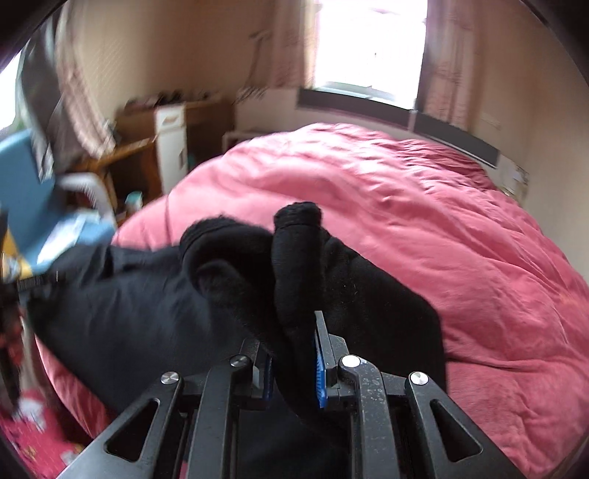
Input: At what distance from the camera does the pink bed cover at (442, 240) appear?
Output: 36 cm.
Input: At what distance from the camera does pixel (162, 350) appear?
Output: 20 cm.
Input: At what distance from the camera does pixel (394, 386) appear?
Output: 7 cm.
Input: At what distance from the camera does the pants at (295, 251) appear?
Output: 13 cm.
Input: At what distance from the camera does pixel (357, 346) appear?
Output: 15 cm.
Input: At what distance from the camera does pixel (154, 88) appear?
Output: 119 cm.
